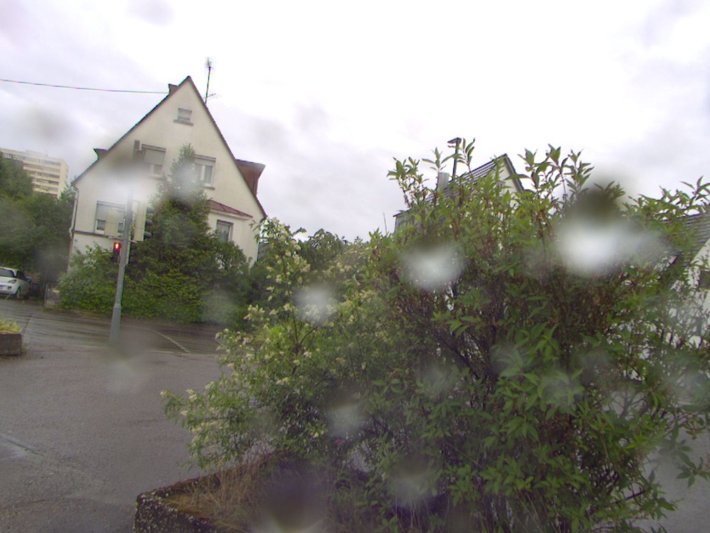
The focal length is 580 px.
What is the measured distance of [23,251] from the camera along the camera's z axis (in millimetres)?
29322

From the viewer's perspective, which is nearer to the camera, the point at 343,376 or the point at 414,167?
the point at 414,167

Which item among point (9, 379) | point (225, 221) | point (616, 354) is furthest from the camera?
point (225, 221)

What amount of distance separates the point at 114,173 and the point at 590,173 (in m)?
27.8

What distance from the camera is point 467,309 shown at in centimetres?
229

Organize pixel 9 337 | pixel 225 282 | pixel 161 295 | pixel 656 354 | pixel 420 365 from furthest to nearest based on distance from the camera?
pixel 225 282, pixel 161 295, pixel 9 337, pixel 420 365, pixel 656 354

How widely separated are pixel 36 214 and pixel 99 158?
13.6ft

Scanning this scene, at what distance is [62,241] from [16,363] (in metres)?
23.6

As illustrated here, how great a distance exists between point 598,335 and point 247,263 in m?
27.1

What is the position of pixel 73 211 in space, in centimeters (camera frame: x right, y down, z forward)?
(-1243, -230, 2642)

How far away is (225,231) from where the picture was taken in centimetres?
2841

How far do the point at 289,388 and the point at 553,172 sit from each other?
7321 mm

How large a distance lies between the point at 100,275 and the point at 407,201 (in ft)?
78.8

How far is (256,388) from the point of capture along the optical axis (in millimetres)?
8601

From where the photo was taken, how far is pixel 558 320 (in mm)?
2005

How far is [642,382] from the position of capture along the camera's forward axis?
2.30m

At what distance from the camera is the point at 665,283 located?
2038 mm

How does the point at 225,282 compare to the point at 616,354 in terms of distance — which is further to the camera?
the point at 225,282

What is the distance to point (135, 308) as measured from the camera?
24085 millimetres

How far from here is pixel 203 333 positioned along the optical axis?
77.7 ft

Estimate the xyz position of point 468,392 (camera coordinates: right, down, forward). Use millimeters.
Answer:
(540, 576, 2725)

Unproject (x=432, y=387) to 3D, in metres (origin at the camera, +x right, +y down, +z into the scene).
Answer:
(0.35, 0.53, 2.64)
